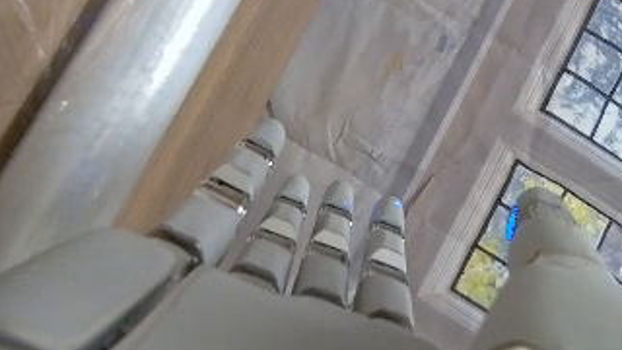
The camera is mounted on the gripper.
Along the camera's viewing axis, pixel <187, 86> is 21.3cm out.
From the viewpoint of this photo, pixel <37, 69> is 18.3cm away.
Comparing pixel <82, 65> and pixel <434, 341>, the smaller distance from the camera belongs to pixel <82, 65>.
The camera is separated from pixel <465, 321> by 48.3cm.
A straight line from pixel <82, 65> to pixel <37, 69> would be 1.5cm long.
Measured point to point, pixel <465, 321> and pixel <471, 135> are 20.4cm apart.
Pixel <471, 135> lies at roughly 50.7cm from the camera.
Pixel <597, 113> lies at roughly 50.4cm from the camera.
